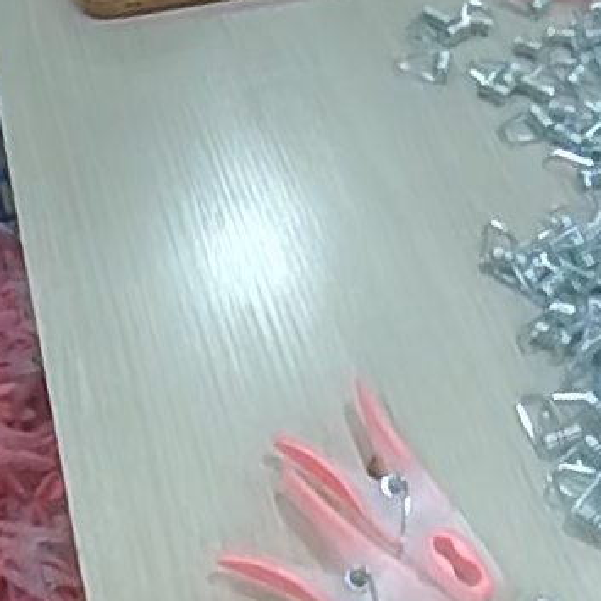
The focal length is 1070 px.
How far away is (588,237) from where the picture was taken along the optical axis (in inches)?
15.40

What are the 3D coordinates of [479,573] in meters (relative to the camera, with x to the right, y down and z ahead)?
(0.051, 0.078, 0.300)

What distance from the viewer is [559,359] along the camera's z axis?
0.360 metres

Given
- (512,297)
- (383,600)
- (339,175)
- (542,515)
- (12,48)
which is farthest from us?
(12,48)

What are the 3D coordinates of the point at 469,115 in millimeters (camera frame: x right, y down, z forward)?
(71, -78, 446)

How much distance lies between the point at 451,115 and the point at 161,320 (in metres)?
0.159

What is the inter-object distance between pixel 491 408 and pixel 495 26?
8.39 inches

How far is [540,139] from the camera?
17.22 inches

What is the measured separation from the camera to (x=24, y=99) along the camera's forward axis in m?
0.449

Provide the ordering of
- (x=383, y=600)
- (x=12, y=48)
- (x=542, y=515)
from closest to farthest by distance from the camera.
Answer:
1. (x=383, y=600)
2. (x=542, y=515)
3. (x=12, y=48)

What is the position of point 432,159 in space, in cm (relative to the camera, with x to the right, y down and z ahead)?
(5.3, -5.7, 42.6)

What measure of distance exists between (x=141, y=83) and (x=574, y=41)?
0.196 metres

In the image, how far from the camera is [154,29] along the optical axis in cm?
48.1

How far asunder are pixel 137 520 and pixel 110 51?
0.777 feet

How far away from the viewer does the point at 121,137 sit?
1.423 ft

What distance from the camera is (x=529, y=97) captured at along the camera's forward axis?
0.453 m

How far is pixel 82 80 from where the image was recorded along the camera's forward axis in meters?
0.466

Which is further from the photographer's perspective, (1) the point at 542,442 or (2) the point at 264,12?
(2) the point at 264,12

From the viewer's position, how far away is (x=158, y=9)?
1.586 ft

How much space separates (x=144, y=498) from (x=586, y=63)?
0.283 meters

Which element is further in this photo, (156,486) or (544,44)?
(544,44)

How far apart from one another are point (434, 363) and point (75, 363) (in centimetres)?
11.9

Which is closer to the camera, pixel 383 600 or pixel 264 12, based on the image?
pixel 383 600
